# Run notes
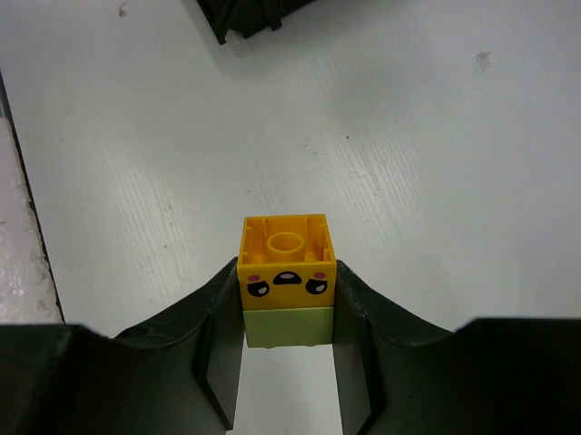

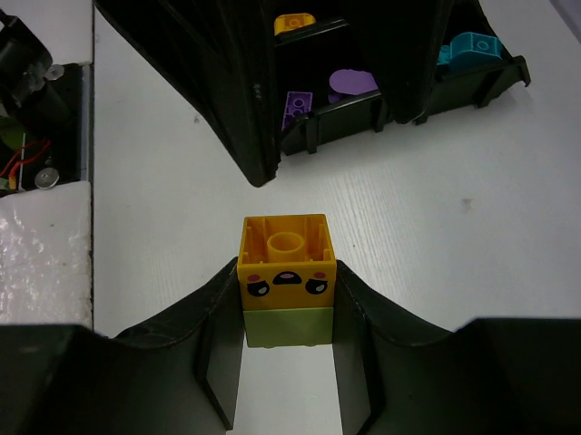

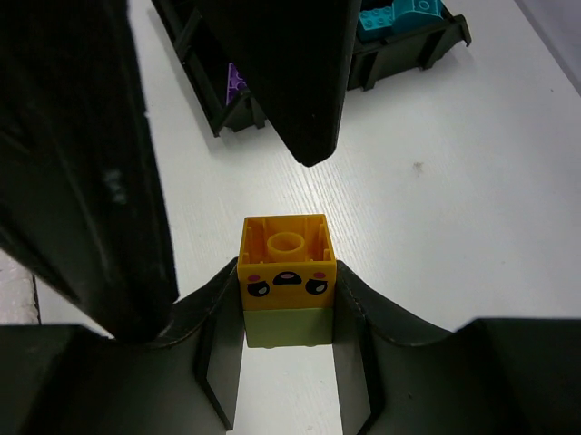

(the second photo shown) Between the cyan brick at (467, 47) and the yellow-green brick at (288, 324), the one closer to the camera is the yellow-green brick.
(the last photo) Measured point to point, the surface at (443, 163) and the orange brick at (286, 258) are 367 mm apart.
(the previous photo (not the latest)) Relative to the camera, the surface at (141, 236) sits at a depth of 415 mm.
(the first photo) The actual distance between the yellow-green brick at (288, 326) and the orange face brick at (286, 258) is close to 26 mm.
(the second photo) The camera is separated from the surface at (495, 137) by 452 mm.
